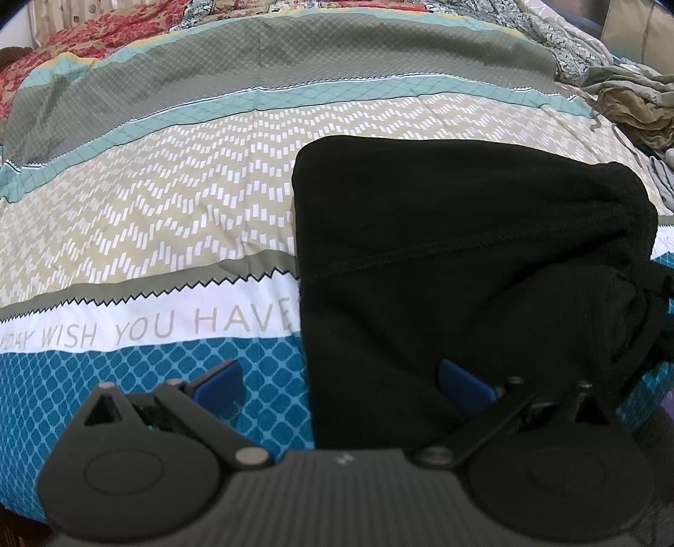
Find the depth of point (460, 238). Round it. 15 centimetres
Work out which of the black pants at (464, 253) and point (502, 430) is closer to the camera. point (502, 430)
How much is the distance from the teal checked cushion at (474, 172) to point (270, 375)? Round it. I can't answer that: there isn't a teal checked cushion in the photo.
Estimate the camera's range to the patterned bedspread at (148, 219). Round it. 23 centimetres
